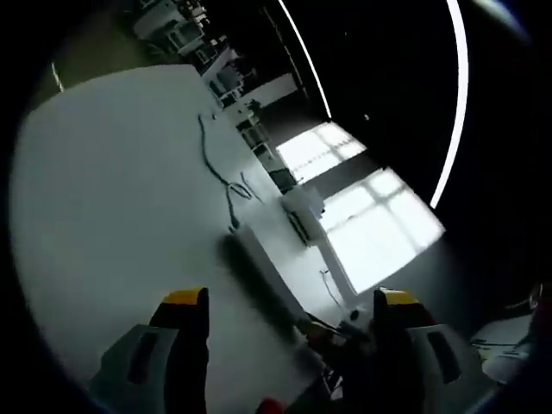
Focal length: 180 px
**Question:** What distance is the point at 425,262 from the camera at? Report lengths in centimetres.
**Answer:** 206.8 cm.

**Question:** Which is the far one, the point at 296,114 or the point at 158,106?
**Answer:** The point at 296,114.

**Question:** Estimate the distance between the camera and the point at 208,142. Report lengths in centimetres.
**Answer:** 41.2 cm.

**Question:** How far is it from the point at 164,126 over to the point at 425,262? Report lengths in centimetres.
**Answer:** 310.0 cm.

